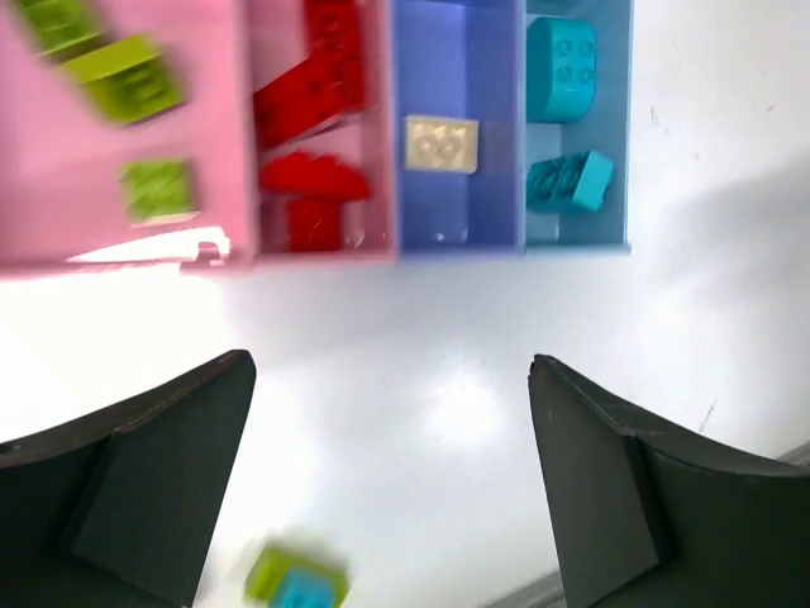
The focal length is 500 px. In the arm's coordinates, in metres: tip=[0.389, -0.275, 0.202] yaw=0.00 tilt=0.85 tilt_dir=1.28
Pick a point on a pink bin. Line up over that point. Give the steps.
Pink bin: at (66, 222)
Spot straight below the gripper: (309, 311)
Offset right in the picture ≈ -0.136 m
Offset up in the picture ≈ 0.053 m
Picture right, in the arm's axes = (cos(yaw), sin(yaw)) = (cos(0.00), sin(0.00)) = (1.000, 0.000)
Picture up, in the arm's axes = (-sin(yaw), cos(yaw)) = (0.000, 1.000)
Move = offset right × picture right + offset up × picture up = -0.136 × (1.000, 0.000) + 0.053 × (0.000, 1.000) = (-0.136, 0.053) m
Target = tip + move = (0.389, -0.275) + (-0.136, 0.053) = (0.253, -0.222) m
Length of the move = √((-0.136)² + 0.053²) = 0.146 m
Lined up already (within 0.02 m)? 0.146 ≥ 0.02, so no
